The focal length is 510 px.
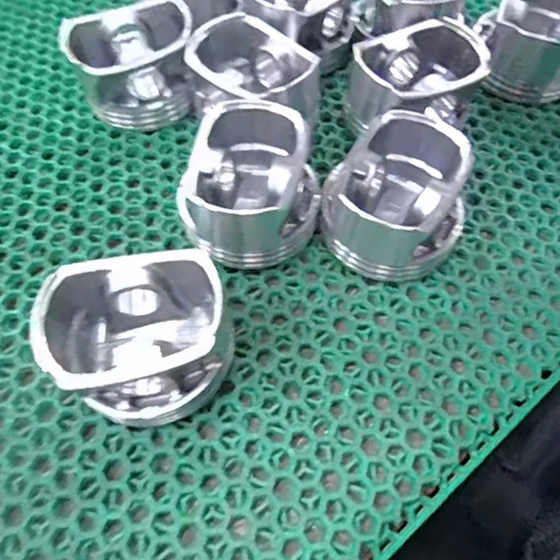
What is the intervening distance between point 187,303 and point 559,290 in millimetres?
194

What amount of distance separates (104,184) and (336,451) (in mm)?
200

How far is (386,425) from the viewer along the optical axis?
0.775 ft

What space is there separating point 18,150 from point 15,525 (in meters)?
0.214

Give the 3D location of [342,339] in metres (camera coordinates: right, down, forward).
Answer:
(0.032, 0.030, 0.257)

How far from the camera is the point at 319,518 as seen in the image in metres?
0.217

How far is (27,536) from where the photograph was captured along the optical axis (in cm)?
21.4

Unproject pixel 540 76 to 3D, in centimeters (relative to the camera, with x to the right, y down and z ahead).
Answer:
(16.8, -13.1, 32.4)

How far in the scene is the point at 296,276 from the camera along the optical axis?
0.273m

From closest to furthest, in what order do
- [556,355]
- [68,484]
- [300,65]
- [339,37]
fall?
[68,484], [556,355], [300,65], [339,37]

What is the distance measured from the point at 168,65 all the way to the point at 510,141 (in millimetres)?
216

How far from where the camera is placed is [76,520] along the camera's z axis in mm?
217

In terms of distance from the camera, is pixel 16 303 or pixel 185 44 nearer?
pixel 16 303

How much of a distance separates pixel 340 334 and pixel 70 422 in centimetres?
13.3

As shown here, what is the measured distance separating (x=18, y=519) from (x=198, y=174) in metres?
0.171

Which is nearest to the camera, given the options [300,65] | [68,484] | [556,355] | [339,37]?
[68,484]

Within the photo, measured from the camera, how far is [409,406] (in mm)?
240

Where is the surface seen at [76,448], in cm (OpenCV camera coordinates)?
(-9.1, 7.5, 23.1)

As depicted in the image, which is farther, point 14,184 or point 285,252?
point 14,184

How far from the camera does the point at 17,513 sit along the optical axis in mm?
219

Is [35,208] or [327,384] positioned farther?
[35,208]

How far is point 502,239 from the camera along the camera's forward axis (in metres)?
0.284

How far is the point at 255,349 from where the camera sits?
252mm
